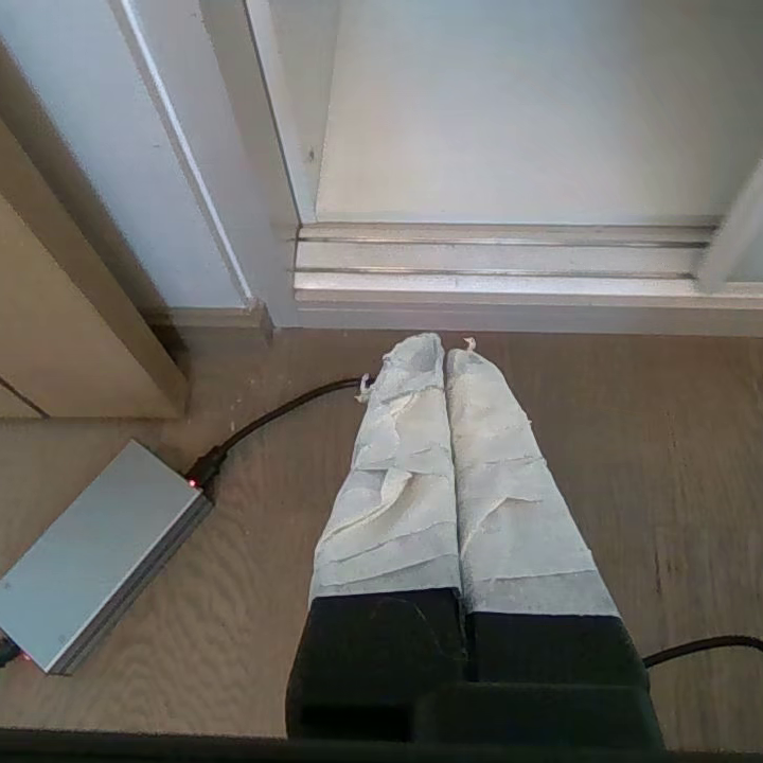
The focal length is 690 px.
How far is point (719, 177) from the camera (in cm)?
80.0
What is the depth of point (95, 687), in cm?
66.3
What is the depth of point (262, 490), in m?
0.741
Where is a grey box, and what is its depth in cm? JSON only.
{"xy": [57, 602], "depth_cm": 65.1}
